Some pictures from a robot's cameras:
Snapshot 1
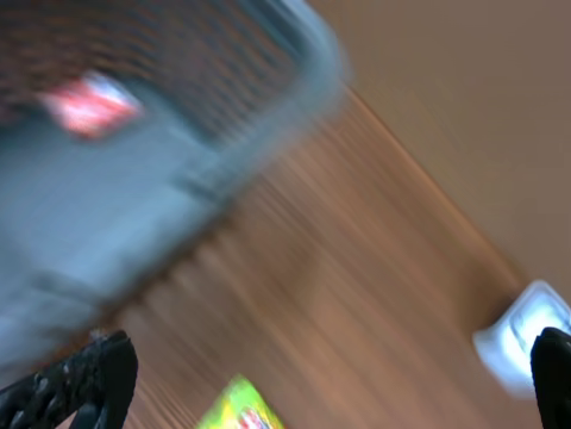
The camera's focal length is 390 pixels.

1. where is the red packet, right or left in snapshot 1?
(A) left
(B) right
A
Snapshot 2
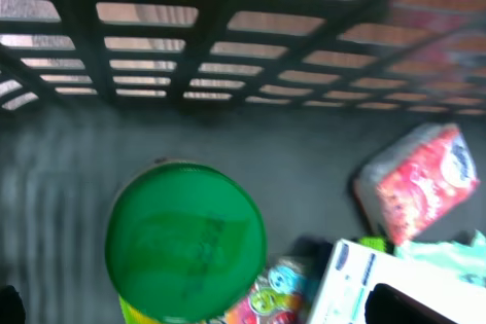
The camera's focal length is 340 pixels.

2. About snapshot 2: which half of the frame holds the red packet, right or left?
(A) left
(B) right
B
